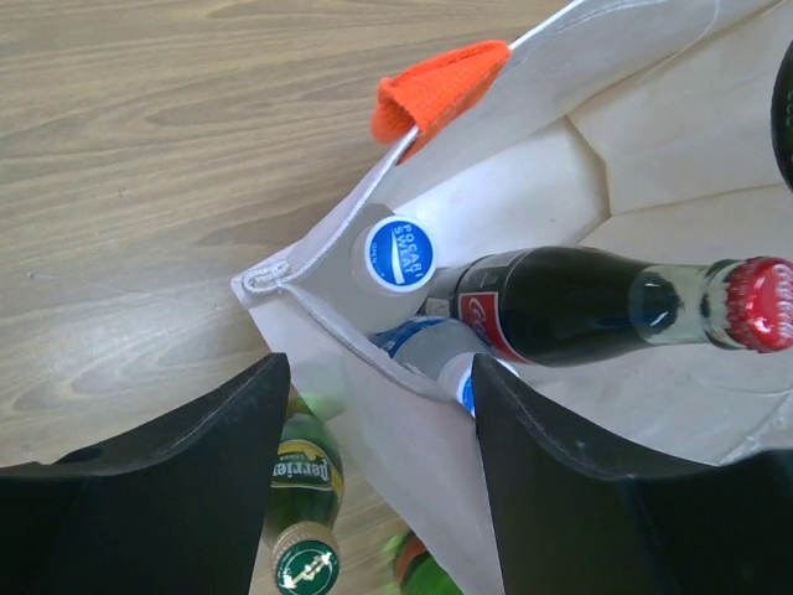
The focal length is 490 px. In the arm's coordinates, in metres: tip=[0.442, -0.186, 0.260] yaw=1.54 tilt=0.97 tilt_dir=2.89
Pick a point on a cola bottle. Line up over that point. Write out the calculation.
Cola bottle: pixel (552, 304)
Going straight down, the gripper lands at: (303, 347)
Error right in the picture ≈ 0.086 m
Error up in the picture ≈ 0.022 m
Picture right, in the arm's axes = (cos(yaw), sin(yaw)) = (cos(1.54), sin(1.54)) = (0.031, 1.000)
Picture up, in the arm's axes = (-sin(yaw), cos(yaw)) = (-1.000, 0.031)
Move = error right · picture right + error up · picture up = 0.086 · (0.031, 1.000) + 0.022 · (-1.000, 0.031) = (-0.019, 0.087) m
New position = tip + move = (0.442, -0.186) + (-0.019, 0.087) = (0.423, -0.099) m
Length of the move = √((-0.019)² + 0.087²) = 0.089 m
Already lined up (within 0.02 m)? 0.089 ≥ 0.02, so no
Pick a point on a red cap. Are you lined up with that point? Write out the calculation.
Red cap: pixel (761, 284)
Going straight down, the gripper lands at: (303, 347)
Error right in the picture ≈ 0.098 m
Error up in the picture ≈ 0.023 m
Picture right, in the arm's axes = (cos(yaw), sin(yaw)) = (cos(1.54), sin(1.54)) = (0.031, 1.000)
Picture up, in the arm's axes = (-sin(yaw), cos(yaw)) = (-1.000, 0.031)
Move = error right · picture right + error up · picture up = 0.098 · (0.031, 1.000) + 0.023 · (-1.000, 0.031) = (-0.020, 0.099) m
New position = tip + move = (0.442, -0.186) + (-0.020, 0.099) = (0.422, -0.087) m
Length of the move = √((-0.020)² + 0.099²) = 0.101 m
Lined up (within 0.02 m)? 0.101 ≥ 0.02, so no
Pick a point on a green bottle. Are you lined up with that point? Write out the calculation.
Green bottle: pixel (306, 492)
Going straight down, the gripper lands at: (303, 347)
Error right in the picture ≈ -0.011 m
Error up in the picture ≈ -0.068 m
Picture right, in the arm's axes = (cos(yaw), sin(yaw)) = (cos(1.54), sin(1.54)) = (0.031, 1.000)
Picture up, in the arm's axes = (-sin(yaw), cos(yaw)) = (-1.000, 0.031)
Move = error right · picture right + error up · picture up = -0.011 · (0.031, 1.000) + (-0.068) · (-1.000, 0.031) = (0.068, -0.013) m
New position = tip + move = (0.442, -0.186) + (0.068, -0.013) = (0.510, -0.199) m
Length of the move = √(0.068² + (-0.013)²) = 0.069 m
Lined up (within 0.02 m)? 0.069 ≥ 0.02, so no
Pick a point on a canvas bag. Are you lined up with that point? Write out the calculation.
Canvas bag: pixel (617, 136)
Going straight down, the gripper lands at: (303, 347)
Error right in the picture ≈ 0.241 m
Error up in the picture ≈ 0.166 m
Picture right, in the arm's axes = (cos(yaw), sin(yaw)) = (cos(1.54), sin(1.54)) = (0.031, 1.000)
Picture up, in the arm's axes = (-sin(yaw), cos(yaw)) = (-1.000, 0.031)
Move = error right · picture right + error up · picture up = 0.241 · (0.031, 1.000) + 0.166 · (-1.000, 0.031) = (-0.159, 0.246) m
New position = tip + move = (0.442, -0.186) + (-0.159, 0.246) = (0.283, 0.060) m
Length of the move = √((-0.159)² + 0.246²) = 0.293 m
Lined up (within 0.02 m)? 0.293 ≥ 0.02, so no
